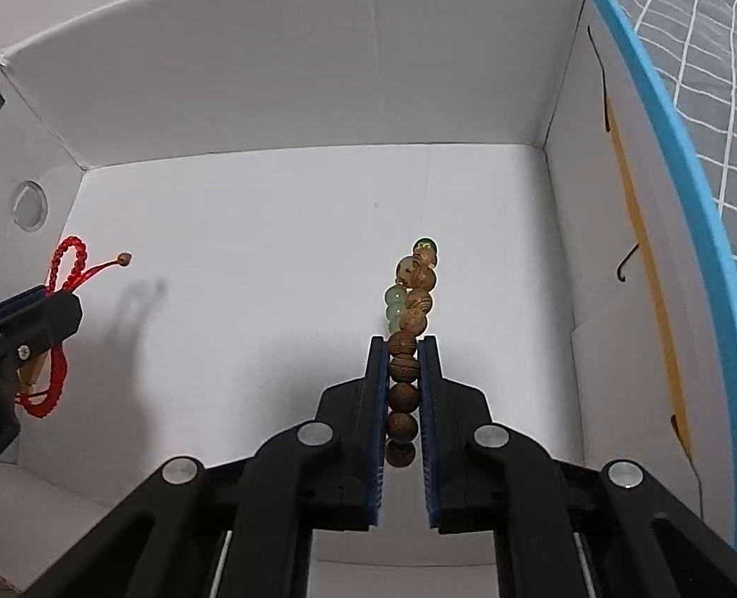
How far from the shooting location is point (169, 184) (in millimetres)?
253

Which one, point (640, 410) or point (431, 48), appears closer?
point (640, 410)

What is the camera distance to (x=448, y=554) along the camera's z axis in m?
0.165

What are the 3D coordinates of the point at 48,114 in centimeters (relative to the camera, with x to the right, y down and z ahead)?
(-22.1, -11.3, 21.2)

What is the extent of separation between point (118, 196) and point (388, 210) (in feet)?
0.615

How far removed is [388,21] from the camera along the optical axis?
162 mm

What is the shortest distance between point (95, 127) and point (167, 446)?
0.667 ft

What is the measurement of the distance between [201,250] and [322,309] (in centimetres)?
8.1

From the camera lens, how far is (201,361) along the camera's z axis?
20.9 centimetres

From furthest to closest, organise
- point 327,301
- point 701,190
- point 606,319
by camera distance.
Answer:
point 327,301 > point 606,319 > point 701,190

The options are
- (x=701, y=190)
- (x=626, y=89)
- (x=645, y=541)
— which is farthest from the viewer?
(x=626, y=89)

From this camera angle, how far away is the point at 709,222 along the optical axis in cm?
8.1

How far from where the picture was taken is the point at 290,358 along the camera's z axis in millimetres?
205

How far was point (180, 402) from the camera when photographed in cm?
20.3

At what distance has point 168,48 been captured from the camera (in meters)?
0.176

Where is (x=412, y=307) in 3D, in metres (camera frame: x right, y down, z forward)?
(0.012, 0.002, 0.121)

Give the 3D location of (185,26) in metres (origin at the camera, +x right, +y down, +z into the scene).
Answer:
(-0.092, -0.127, 0.164)

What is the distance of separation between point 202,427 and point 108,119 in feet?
0.640

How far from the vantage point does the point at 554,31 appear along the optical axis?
0.155 m

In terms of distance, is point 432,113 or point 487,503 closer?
point 487,503

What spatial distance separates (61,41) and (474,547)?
0.326 m

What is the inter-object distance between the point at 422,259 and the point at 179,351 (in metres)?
0.148
